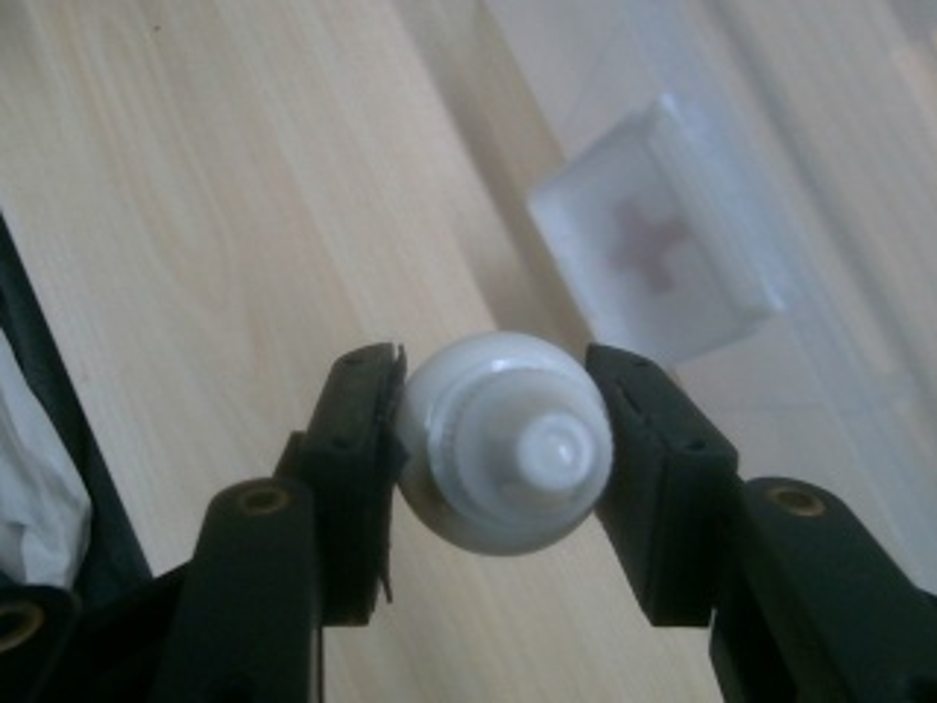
Before the grasp: does the small white bottle at (502, 417) fit within a 0.06 m grip aperture? Return a boolean. Answer: True
The small white bottle at (502, 417) is how far from the camera in m? Answer: 0.080 m
